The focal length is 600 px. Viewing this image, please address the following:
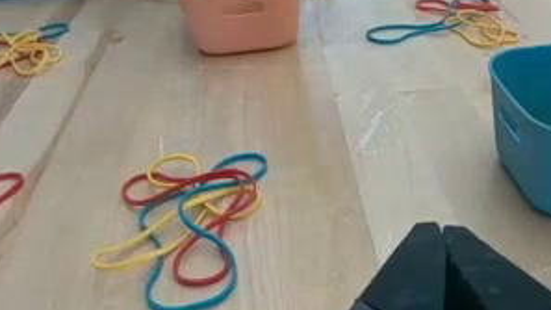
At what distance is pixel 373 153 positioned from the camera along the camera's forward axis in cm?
37.6

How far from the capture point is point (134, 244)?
332mm

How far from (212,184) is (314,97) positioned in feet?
0.383

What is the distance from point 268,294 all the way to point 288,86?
0.701 feet

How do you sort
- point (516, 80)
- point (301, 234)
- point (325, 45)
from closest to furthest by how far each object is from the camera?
point (301, 234) → point (516, 80) → point (325, 45)

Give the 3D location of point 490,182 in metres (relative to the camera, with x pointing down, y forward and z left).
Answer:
(0.016, 0.334, -0.125)

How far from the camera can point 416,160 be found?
14.25 inches

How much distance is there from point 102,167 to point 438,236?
1.077ft

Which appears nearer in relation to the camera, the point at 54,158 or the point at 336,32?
the point at 54,158

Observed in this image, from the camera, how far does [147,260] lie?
0.319 metres

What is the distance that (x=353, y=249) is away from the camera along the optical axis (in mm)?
303

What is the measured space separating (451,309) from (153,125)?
372mm

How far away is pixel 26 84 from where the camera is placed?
51.4cm

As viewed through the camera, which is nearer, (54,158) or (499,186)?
(499,186)

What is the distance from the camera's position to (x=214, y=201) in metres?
0.353

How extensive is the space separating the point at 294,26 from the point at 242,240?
255 mm

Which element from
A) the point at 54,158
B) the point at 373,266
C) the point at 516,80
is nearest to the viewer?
the point at 373,266

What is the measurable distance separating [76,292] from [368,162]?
0.172 meters

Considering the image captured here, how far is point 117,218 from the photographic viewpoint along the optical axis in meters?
0.352

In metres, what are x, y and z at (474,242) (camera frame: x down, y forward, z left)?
(0.014, 0.093, -0.032)

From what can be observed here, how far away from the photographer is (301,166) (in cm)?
37.1

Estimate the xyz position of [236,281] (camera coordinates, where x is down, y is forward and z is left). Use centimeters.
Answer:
(6.1, 29.8, 1.7)

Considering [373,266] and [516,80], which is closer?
[373,266]
